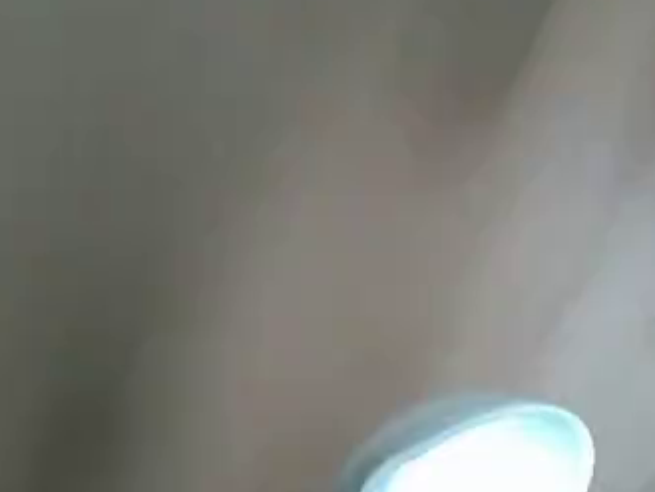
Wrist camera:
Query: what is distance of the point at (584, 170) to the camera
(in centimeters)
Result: Somewhere near 43.3 cm.
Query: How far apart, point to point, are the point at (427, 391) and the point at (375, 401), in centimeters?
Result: Around 3.5 cm.
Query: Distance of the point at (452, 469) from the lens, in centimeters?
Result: Its depth is about 15.1 cm.
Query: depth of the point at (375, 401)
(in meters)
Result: Somewhere near 0.460 m.
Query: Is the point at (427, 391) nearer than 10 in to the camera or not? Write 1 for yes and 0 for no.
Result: 0
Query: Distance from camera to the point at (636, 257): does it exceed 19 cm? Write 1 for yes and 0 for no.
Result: 1
